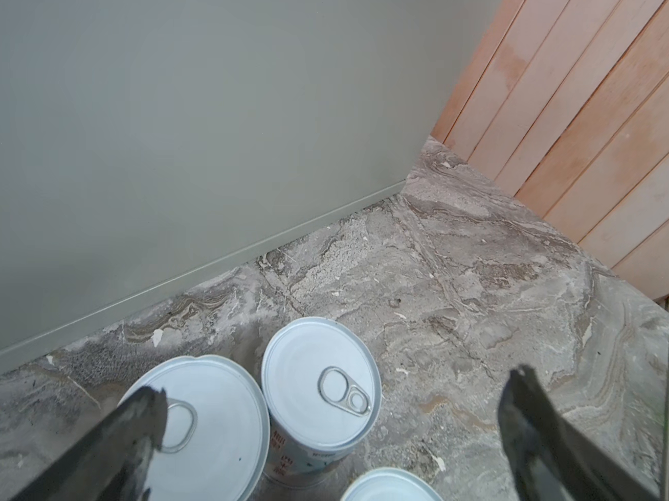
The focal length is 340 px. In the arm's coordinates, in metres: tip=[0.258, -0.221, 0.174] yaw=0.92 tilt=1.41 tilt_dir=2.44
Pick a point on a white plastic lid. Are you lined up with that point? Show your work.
White plastic lid: pixel (315, 357)
Where the gripper would land, going straight down: below the image
Gap right in the image ≈ 0.024 m
Gap up in the image ≈ 0.076 m
Image right, in the arm's axes = (cos(yaw), sin(yaw)) = (cos(0.92), sin(0.92)) = (0.606, 0.796)
Image up, in the arm's axes = (-sin(yaw), cos(yaw)) = (-0.796, 0.606)
Move = gap right × image right + gap up × image up = 0.024 × (0.606, 0.796) + 0.076 × (-0.796, 0.606) = (-0.046, 0.065) m
Goal = tip + move = (0.258, -0.221) + (-0.046, 0.065) = (0.212, -0.156) m
Distance to move = √((-0.046)² + 0.065²) = 0.080 m
Lined up (within 0.02 m)? 0.080 ≥ 0.02, so no
